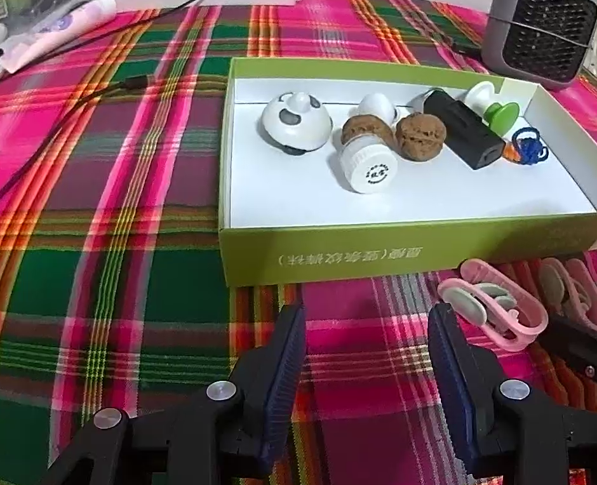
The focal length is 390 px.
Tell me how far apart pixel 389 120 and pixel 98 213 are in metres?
0.175

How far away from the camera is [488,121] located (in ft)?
0.768

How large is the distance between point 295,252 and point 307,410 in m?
0.060

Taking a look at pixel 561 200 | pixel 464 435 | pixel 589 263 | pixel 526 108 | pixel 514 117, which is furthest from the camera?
pixel 526 108

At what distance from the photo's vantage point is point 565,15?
10.23 inches

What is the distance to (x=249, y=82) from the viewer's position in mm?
239

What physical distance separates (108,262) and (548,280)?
21.3 cm

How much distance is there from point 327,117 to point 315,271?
0.109m

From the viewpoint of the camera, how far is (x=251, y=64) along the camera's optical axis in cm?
22.9

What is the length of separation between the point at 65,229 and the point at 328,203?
14.0cm

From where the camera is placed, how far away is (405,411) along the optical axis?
134 millimetres

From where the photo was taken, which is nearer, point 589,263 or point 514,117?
point 589,263

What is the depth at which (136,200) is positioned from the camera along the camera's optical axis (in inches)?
7.62

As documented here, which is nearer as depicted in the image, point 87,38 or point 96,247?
point 96,247

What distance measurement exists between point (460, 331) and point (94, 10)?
0.445 m

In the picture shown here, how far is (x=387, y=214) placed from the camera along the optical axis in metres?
0.196

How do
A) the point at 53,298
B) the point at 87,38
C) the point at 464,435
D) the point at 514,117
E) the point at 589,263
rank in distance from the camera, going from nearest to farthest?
the point at 464,435 → the point at 53,298 → the point at 589,263 → the point at 514,117 → the point at 87,38

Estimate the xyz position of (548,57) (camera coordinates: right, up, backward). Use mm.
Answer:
(240, 183, -295)

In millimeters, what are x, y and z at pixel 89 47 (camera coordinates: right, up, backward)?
(-217, 184, -313)

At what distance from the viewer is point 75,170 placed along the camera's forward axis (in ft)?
0.673

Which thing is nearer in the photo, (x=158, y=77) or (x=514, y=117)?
(x=514, y=117)

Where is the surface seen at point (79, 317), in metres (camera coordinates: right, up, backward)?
(-0.097, -0.033, -0.150)

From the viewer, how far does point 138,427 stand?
0.076 meters
